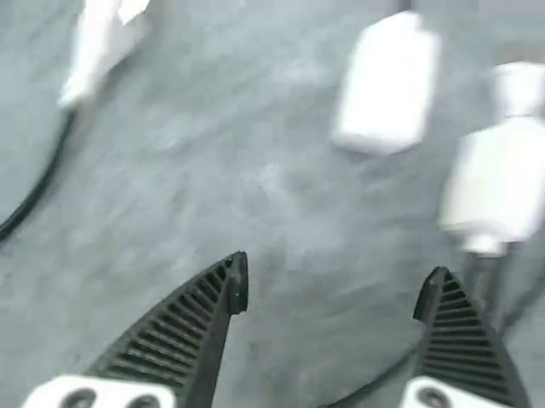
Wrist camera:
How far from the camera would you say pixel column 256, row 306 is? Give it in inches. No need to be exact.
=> 6 inches.
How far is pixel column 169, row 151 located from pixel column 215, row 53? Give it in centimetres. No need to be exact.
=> 5 centimetres.
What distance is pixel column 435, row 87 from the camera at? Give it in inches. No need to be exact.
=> 7 inches.
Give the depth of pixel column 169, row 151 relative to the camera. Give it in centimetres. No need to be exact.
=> 15 centimetres.
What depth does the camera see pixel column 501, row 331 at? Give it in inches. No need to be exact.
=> 6 inches.
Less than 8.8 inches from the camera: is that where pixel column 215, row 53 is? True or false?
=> True.
